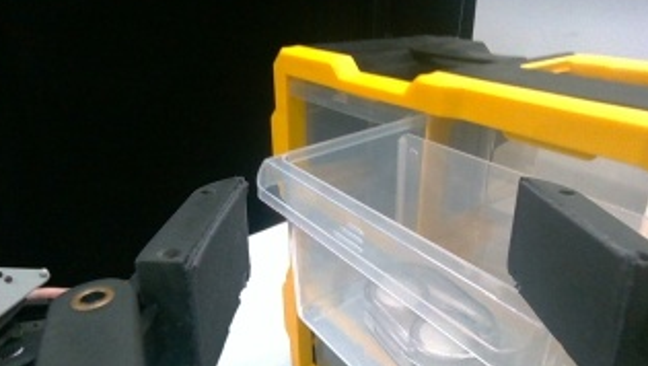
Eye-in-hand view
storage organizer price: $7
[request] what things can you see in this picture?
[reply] gripper fingers, a clear drawer, a yellow and black organizer
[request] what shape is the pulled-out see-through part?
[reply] it's a rectangular, open-topped box shape.
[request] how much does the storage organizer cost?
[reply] the storage organizer costs $7.
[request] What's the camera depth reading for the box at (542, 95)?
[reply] 17.4 cm
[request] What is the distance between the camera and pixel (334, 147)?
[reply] 19.6 cm
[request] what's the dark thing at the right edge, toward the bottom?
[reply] a gripper finger
